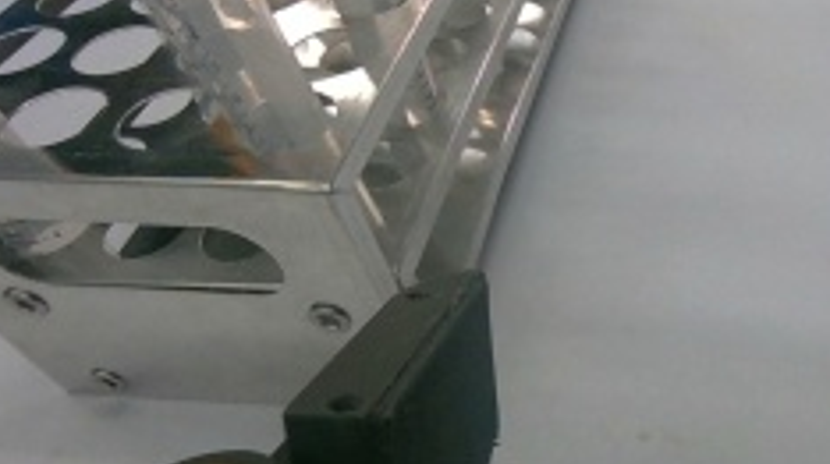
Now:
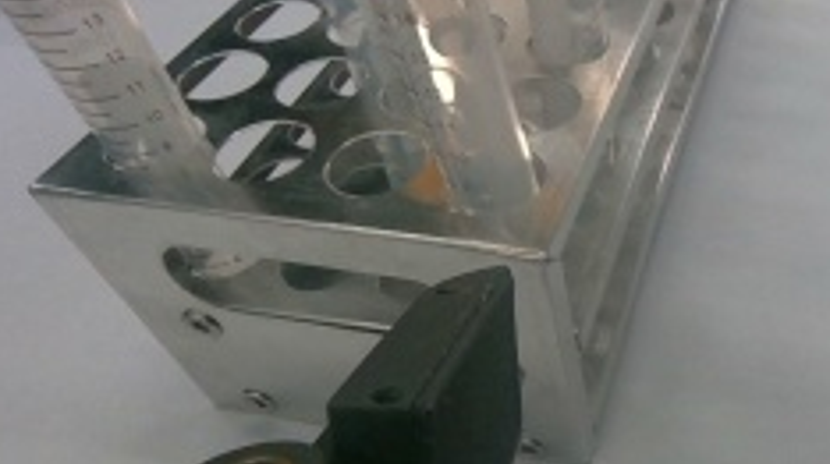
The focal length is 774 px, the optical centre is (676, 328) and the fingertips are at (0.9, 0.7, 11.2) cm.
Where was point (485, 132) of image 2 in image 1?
[256, 69]
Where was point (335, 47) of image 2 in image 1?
[135, 16]
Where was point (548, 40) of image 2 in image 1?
out of view
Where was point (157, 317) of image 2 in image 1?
out of view
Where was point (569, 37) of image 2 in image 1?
out of view
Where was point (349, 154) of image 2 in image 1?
[142, 111]
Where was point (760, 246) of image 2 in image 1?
[612, 191]
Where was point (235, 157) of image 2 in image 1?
[28, 125]
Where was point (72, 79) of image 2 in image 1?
out of view
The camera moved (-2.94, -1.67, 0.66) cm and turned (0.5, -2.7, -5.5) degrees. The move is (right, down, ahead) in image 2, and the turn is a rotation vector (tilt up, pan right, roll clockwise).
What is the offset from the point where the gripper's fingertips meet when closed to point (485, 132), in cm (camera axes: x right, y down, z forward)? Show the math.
In image 1: (256, 69)
Lens distortion: small
With the camera's turn undone = (256, 69) rotated by (-0.5, 2.7, 5.5) degrees = (329, 46)
Shift in x = 329 − 485 = -156 px
Pixels from centre = 329 − 676 = -347 px
Depth = (focal length × move right − pixels from centre × move ahead) ÷ shift = (774 × (-2.94) − (-347) × 0.66) ÷ (-156) = (-2275.56 − (-229.02)) ÷ (-156) = -2046.54 ÷ (-156) = 13.1 cm
Right of the camera = (x − centre x) × depth ÷ focal length = (485 − 676) × 13.1 ÷ 774 = -3.2 cm
Down from the camera = (y − centre y) × depth ÷ focal length = (132 − 328) × 13.1 ÷ 774 = -3.3 cm
Offset = (right, down, depth) − fingertips = (-3.2, -3.3, 13.1) − (0.9, 0.7, 11.2) = (-4.1, -4.0, 1.9) cm
Between the fingers? no
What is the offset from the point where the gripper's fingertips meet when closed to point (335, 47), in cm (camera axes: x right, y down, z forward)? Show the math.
In image 1: (135, 16)
Lens distortion: small
With the camera's turn undone = (135, 16) rotated by (-0.5, 2.7, 5.5) degrees = (220, -14)
Shift in x = 220 − 335 = -115 px
Pixels from centre = 220 − 676 = -456 px
Depth = (focal length × move right − pixels from centre × move ahead) ÷ shift = (774 × (-2.94) − (-456) × 0.66) ÷ (-115) = (-2275.56 − (-300.96)) ÷ (-115) = -1974.6 ÷ (-115) = 17.2 cm
Right of the camera = (x − centre x) × depth ÷ focal length = (335 − 676) × 17.2 ÷ 774 = -7.6 cm
Down from the camera = (y − centre y) × depth ÷ focal length = (47 − 328) × 17.2 ÷ 774 = -6.2 cm
Offset = (right, down, depth) − fingertips = (-7.6, -6.2, 17.2) − (0.9, 0.7, 11.2) = (-8.5, -6.9, 6.0) cm
Between the fingers? no
